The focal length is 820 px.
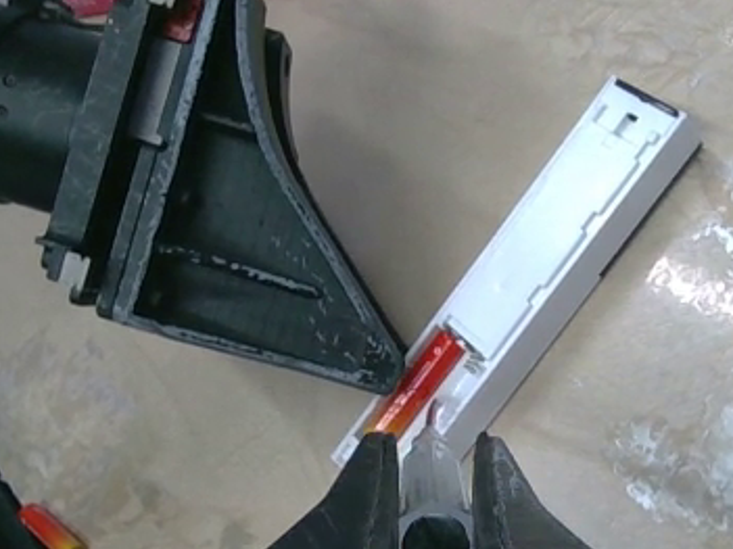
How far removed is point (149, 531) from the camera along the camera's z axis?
0.339 m

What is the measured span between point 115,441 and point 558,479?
0.695 feet

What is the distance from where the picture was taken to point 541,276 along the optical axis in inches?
9.48

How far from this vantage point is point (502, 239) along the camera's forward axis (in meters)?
0.253

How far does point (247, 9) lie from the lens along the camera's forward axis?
0.232 m

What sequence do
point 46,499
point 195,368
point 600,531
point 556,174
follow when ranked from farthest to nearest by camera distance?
point 46,499 → point 195,368 → point 556,174 → point 600,531

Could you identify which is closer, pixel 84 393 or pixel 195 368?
pixel 195 368

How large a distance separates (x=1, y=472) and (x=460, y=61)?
295 mm

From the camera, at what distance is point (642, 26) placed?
274 mm

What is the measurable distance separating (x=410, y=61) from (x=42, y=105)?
0.479ft

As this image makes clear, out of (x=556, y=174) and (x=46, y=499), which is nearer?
(x=556, y=174)

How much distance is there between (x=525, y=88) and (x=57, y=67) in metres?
0.151

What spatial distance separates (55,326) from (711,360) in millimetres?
320

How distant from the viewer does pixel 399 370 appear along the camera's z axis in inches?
9.73

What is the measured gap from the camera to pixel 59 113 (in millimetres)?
238

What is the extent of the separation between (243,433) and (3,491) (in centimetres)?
15.5

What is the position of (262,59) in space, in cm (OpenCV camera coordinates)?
(-2.8, -5.9, 24.0)

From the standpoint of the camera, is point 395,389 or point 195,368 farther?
point 195,368

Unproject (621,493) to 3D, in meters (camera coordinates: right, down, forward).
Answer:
(0.074, 0.063, 0.228)

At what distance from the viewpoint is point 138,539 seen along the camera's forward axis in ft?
1.120

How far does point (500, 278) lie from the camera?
24.9 cm

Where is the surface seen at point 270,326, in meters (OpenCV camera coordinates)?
(-0.028, 0.016, 0.245)

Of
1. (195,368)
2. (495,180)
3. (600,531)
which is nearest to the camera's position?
(600,531)
